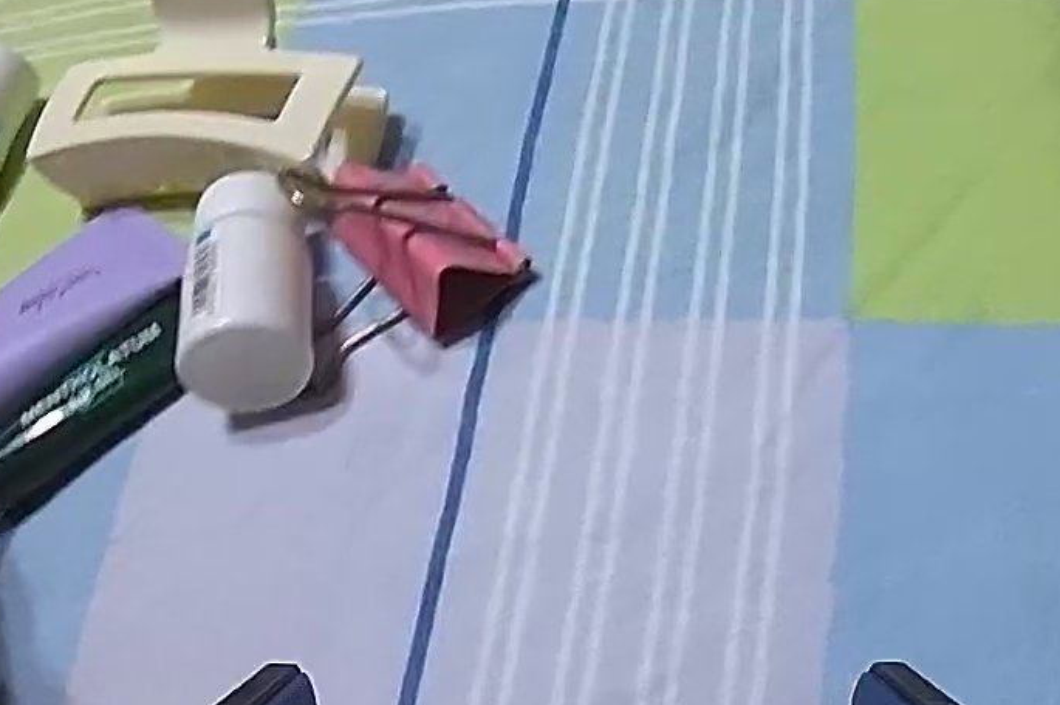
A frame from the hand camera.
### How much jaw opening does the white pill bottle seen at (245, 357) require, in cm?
2.6 centimetres

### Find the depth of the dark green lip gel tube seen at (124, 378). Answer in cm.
23.9 centimetres

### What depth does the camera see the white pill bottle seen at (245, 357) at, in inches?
8.7 inches

